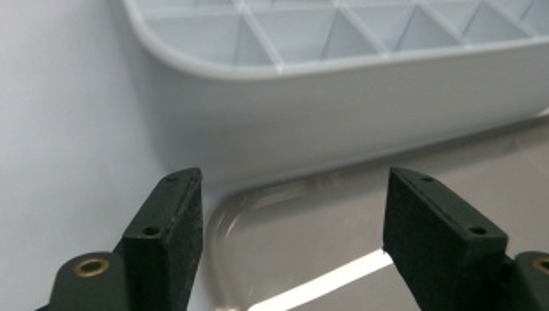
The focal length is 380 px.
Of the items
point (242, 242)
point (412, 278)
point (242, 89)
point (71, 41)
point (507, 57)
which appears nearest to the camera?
point (412, 278)

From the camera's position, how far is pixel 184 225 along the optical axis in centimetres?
7.9

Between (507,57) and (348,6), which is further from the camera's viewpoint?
(348,6)

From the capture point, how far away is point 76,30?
0.258 metres

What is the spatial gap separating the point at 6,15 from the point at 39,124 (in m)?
0.112

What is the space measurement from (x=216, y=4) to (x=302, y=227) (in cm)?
15.1

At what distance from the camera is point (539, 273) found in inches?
2.50

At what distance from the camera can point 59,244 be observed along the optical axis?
0.159 meters

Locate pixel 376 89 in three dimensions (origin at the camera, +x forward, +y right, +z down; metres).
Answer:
(0.174, 0.045, -0.029)

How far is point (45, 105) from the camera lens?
0.209 metres

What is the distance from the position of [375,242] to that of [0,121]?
20.5 centimetres

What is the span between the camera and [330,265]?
18.0 cm

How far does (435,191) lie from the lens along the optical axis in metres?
0.087

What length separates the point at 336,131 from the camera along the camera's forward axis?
0.191m

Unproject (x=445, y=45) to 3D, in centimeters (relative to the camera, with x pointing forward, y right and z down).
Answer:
(24.3, 10.4, -6.7)

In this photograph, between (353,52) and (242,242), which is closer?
(242,242)

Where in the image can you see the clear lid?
[348, 227]

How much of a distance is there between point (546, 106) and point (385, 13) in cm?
14.1
